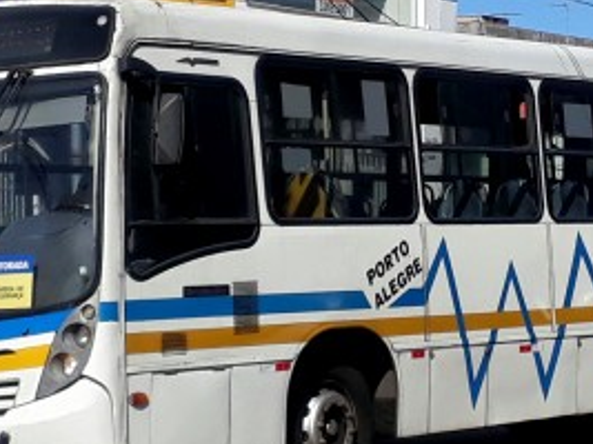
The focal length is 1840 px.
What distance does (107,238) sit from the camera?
11.2 m

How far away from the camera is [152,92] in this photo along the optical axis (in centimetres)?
1151

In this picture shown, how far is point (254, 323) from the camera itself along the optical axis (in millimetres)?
12087

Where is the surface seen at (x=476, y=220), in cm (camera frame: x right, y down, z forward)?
(136, -1, 1386)

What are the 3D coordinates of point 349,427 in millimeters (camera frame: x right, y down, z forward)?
(374, 1441, 12840)

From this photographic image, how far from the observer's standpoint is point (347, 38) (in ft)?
42.7

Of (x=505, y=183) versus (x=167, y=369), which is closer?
(x=167, y=369)

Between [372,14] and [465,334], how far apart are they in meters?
22.6

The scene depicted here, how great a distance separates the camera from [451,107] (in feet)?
45.2

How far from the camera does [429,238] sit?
528 inches

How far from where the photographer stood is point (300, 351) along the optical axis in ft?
40.8

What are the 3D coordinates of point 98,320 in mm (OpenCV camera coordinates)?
(-1186, 593, 11040)

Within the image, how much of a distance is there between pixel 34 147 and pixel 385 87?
9.52ft

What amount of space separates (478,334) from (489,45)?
7.44ft

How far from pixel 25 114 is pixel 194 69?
3.75ft

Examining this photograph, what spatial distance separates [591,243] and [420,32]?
245 cm

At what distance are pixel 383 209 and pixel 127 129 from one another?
249 cm

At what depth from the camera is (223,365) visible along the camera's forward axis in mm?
11840

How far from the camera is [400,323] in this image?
518 inches

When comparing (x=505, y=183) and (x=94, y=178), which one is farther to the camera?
(x=505, y=183)
